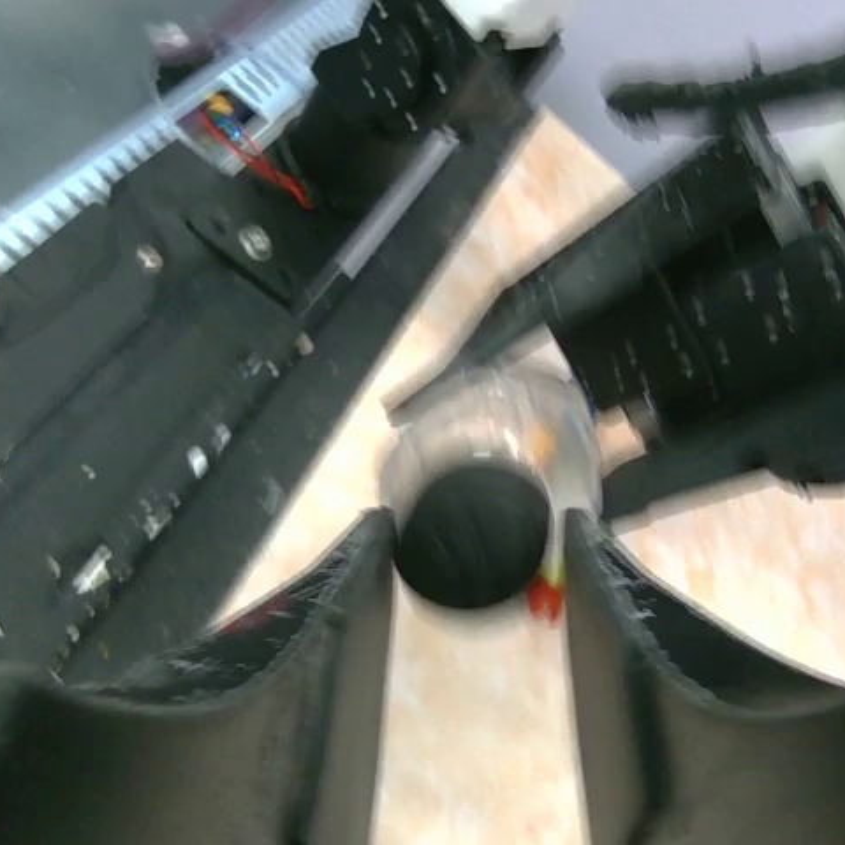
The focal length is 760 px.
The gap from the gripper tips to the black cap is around 0.5 inches.
